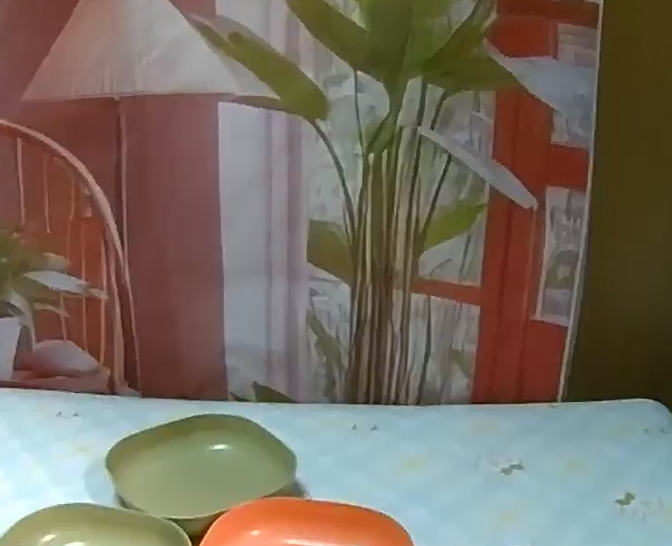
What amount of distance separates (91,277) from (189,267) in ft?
0.403

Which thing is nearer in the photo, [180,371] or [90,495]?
[90,495]

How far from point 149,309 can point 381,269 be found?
27.2 centimetres

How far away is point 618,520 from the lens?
531 mm

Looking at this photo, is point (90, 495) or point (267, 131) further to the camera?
point (267, 131)

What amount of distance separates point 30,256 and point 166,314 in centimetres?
18.4

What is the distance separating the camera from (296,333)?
79.4 cm

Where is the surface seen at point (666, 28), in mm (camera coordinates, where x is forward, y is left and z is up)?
(672, -359, 278)

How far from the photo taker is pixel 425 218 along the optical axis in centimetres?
74.6

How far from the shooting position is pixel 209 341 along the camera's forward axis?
0.806 metres

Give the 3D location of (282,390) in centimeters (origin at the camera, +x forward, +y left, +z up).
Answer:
(81.8, 6.3, -13.9)

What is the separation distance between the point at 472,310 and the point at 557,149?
0.202 meters

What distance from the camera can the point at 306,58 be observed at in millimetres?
705

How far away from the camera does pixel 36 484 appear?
22.06 inches

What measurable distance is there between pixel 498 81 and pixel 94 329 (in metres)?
0.544

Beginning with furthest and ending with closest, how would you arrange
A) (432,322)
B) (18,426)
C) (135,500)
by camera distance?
(432,322) → (18,426) → (135,500)

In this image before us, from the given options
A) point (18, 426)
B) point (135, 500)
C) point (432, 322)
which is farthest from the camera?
point (432, 322)

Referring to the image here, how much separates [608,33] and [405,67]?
22.3 centimetres

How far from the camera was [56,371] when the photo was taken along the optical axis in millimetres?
829

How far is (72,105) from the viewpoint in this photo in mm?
732

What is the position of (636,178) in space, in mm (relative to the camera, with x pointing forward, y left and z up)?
(718, -329, 113)

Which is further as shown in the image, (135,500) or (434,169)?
(434,169)

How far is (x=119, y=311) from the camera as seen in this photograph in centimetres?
80.1
